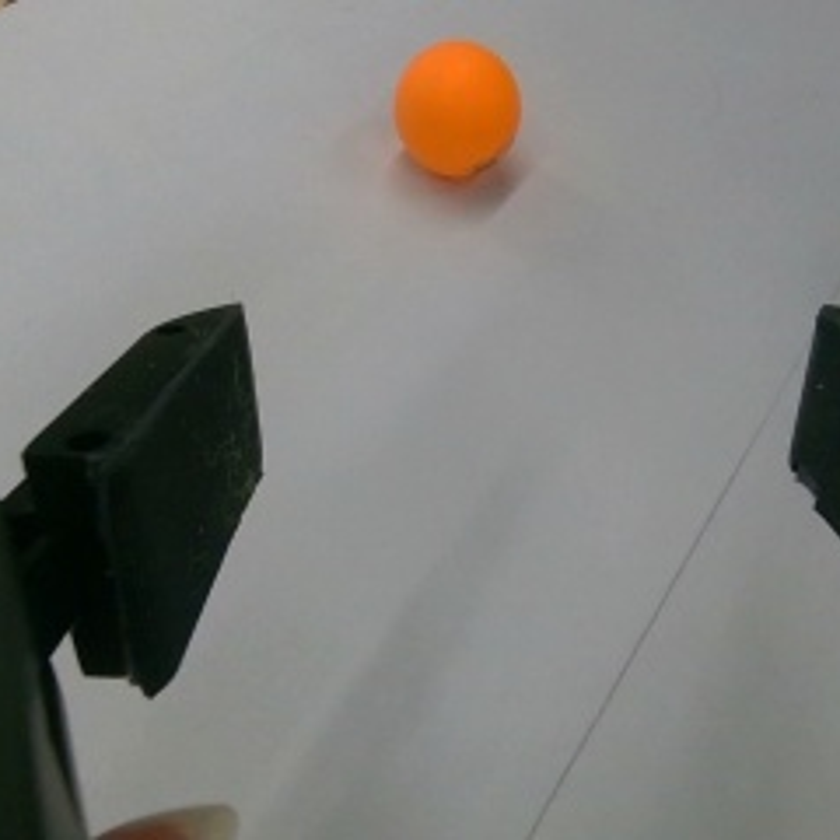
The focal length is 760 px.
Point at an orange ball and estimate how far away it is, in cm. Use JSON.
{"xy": [456, 110], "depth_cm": 22.7}
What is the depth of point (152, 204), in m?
0.23
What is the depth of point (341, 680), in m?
0.17
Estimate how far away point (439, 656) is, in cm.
17.2
